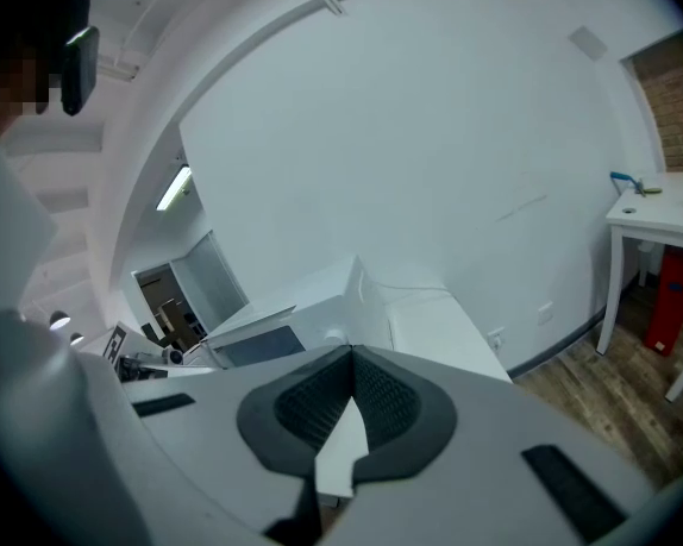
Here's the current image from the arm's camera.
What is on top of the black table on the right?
The table on the right is white, not black, and it has a blue-handled item on it.
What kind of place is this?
An indoor room with white walls
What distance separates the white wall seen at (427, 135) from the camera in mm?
489
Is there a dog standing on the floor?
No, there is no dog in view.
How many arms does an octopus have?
An octopus has eight arms.
